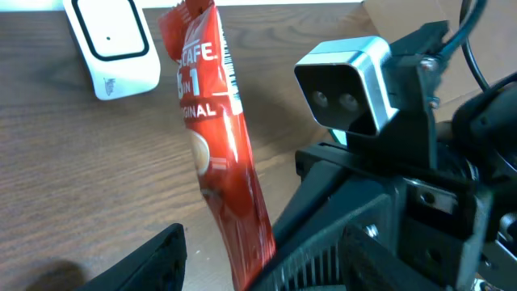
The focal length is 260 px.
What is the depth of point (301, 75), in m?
0.134
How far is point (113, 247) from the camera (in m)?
0.323
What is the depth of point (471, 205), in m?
0.112
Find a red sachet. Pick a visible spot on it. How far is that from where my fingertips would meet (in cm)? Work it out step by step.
Where the fingertips would meet: at (257, 238), depth ~ 9.5 cm
Red sachet: at (195, 41), depth ~ 7.9 cm
Forward = object depth - fingertip depth = 7.9 - 9.5 = -1.6 cm
Right of the fingertips ~ -1.9 cm
Down from the fingertips ~ -6.5 cm
Total distance = sqrt(forward**2 + right**2 + down**2) = sqrt((-1.6)**2 + (-1.9)**2 + (-6.5)**2) = 7.0 cm
